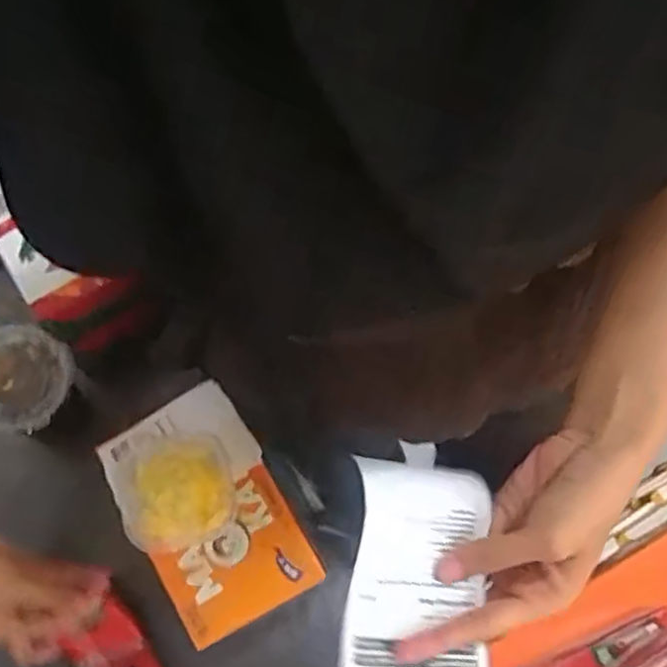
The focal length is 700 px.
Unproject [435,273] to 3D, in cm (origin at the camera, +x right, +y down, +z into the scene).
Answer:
(4.6, -2.3, 33.6)

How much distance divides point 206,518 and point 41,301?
0.238 metres

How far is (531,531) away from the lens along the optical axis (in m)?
0.352

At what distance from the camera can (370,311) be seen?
0.359 metres

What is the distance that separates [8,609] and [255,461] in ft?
0.711

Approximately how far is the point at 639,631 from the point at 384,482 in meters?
0.341

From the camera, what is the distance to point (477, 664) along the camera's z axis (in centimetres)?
34.6

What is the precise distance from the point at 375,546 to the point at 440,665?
0.074 meters

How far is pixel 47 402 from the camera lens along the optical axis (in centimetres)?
56.9

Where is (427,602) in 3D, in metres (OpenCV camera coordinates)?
(0.050, 0.146, 0.355)

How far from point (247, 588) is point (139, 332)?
0.277 m

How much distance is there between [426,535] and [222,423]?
0.753 feet

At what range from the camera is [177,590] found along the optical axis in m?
0.489

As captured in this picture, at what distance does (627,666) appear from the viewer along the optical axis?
520 mm

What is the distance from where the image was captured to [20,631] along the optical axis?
1.632ft

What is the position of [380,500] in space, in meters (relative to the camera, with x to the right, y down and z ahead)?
(0.024, 0.088, 0.350)

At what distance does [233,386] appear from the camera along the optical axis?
1.788 feet

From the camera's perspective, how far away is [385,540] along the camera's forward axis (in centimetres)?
34.7
